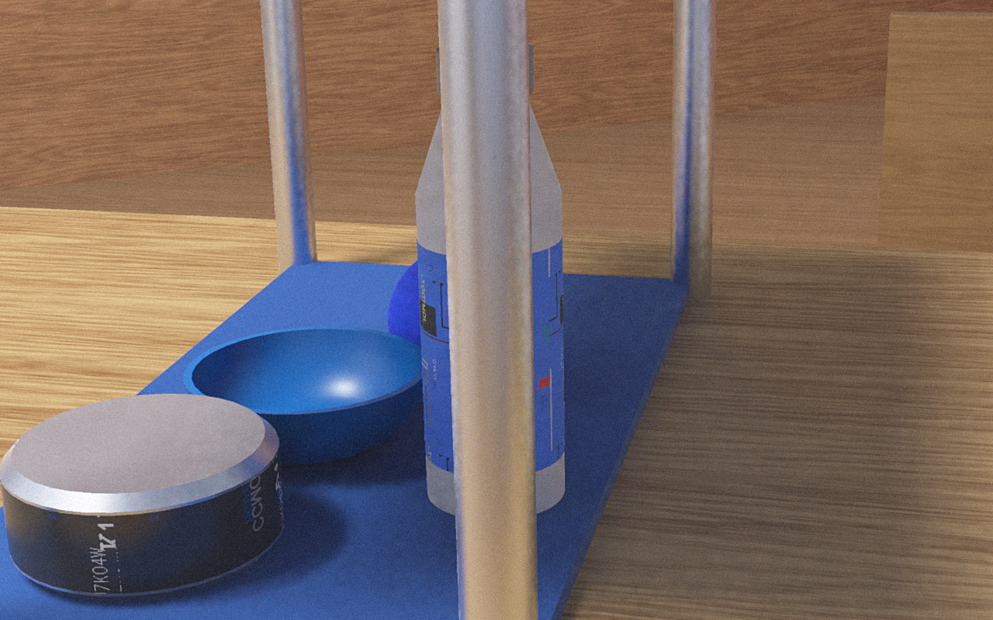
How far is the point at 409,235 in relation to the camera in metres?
0.856

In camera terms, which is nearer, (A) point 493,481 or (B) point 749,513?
(A) point 493,481

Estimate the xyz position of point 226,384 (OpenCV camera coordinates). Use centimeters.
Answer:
(-9.9, 2.7, 59.1)

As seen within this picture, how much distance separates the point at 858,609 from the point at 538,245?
14.4 centimetres

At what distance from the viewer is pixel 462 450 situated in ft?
1.211

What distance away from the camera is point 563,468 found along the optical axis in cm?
53.1

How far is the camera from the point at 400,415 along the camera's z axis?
552 mm

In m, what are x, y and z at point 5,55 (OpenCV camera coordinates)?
(-1.108, -0.574, 3.619)

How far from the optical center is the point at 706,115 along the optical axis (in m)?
0.716

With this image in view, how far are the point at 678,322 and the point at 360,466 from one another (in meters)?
0.206

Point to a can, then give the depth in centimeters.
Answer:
(143, 497), 46.1 centimeters

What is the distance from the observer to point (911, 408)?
0.616m

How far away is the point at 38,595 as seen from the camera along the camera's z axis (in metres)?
0.477

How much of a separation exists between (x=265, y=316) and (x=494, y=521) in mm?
361

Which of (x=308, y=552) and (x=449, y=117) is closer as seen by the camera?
(x=449, y=117)

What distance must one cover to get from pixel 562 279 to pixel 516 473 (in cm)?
15.0

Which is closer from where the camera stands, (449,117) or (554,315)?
(449,117)

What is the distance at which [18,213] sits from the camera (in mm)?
919
